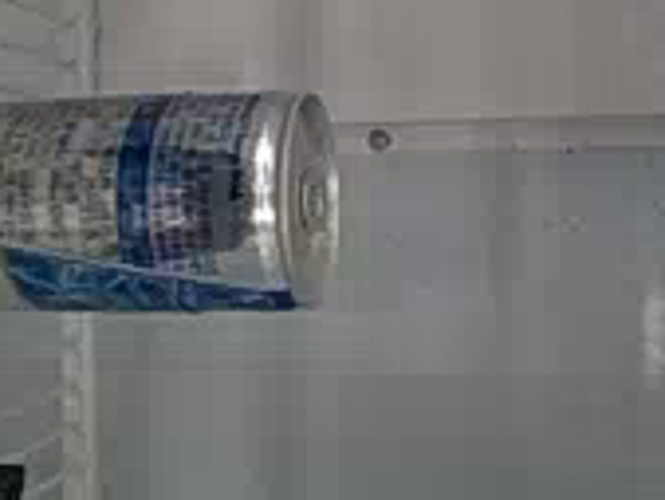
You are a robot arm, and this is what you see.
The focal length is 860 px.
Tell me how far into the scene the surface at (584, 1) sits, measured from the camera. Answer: 32.4 cm.
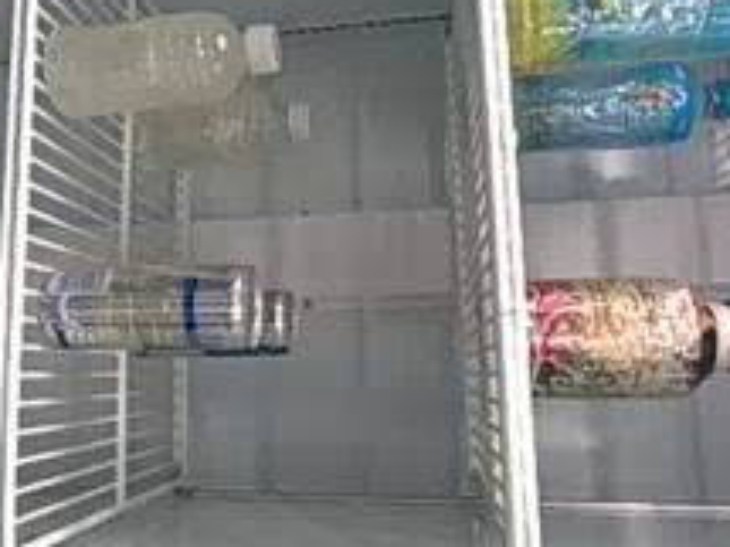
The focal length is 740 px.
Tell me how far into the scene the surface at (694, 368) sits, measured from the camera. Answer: 40.7 cm.
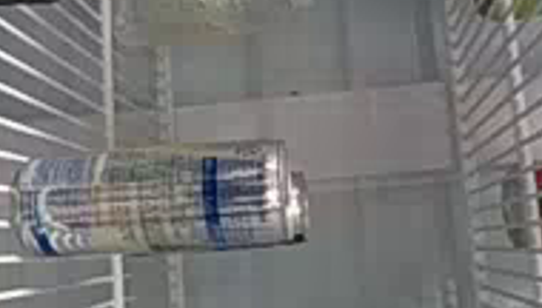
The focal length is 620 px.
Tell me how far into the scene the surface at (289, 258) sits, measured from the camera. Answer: 59.8 cm.
